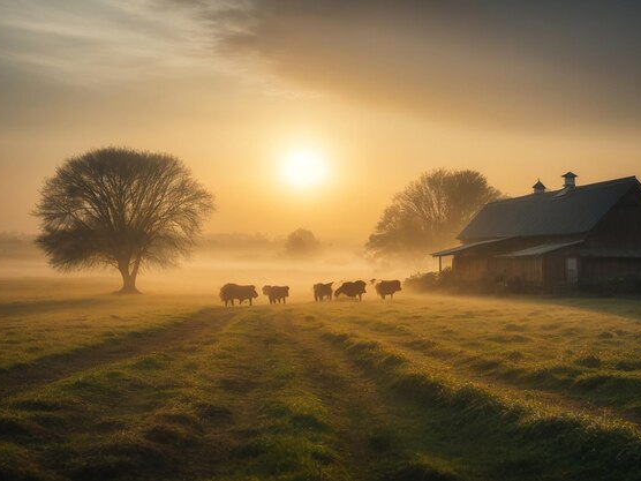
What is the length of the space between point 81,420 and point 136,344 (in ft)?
37.0

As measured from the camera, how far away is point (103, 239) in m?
55.4

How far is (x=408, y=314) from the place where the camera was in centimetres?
3038

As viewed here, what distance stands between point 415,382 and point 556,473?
555 centimetres

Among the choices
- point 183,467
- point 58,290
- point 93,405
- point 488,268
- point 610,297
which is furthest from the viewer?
point 58,290

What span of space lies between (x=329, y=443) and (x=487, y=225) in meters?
52.8

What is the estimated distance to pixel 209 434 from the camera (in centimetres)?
1068

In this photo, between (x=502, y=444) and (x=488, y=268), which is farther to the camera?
(x=488, y=268)

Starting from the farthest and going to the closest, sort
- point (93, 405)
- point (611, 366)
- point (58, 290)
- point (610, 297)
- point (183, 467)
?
point (58, 290)
point (610, 297)
point (611, 366)
point (93, 405)
point (183, 467)

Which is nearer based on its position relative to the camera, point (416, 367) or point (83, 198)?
point (416, 367)

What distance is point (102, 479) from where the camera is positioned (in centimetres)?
839

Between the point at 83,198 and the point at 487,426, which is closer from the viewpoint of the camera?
the point at 487,426

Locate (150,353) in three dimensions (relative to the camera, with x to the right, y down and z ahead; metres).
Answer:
(-5.69, 3.78, 19.41)

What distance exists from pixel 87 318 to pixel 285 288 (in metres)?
20.7

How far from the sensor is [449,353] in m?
17.9

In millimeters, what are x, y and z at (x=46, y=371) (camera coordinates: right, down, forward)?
(-7624, 3663, 16219)

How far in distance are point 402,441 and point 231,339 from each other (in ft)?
42.4

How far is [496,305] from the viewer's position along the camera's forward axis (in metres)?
34.6

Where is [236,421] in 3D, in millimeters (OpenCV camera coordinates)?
(-1679, 3641, 11630)

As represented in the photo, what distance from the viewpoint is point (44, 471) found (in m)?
8.41

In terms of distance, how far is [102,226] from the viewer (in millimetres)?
55273

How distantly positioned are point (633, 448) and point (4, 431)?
10.2m

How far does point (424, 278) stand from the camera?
56.4 metres
